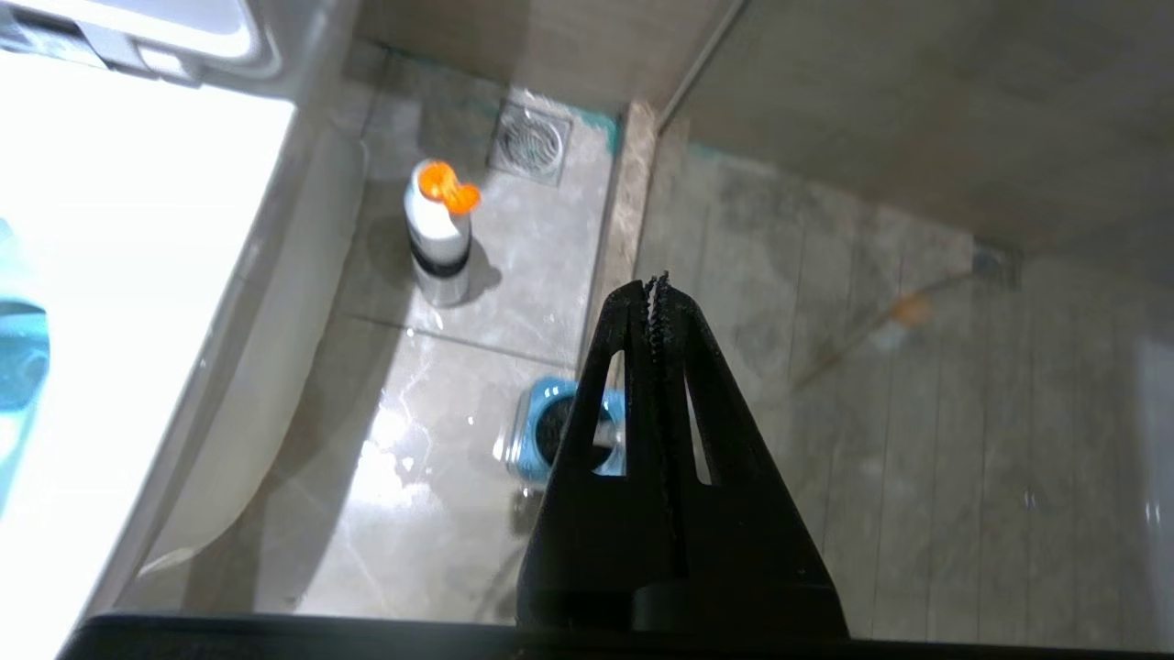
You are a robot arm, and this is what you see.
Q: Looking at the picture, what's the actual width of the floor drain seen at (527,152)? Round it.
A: ~10 cm
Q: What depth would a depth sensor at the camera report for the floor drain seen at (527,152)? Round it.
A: ~82 cm
